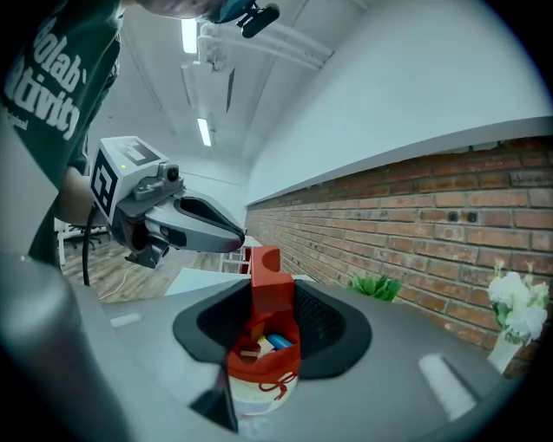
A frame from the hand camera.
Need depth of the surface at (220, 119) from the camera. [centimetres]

232.7 cm.

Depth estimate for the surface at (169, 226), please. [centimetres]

10.1 cm.

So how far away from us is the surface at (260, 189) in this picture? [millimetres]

2311 mm.

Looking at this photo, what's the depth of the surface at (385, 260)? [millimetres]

454 mm.

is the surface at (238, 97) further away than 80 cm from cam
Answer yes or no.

Yes.

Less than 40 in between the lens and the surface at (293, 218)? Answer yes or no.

No.

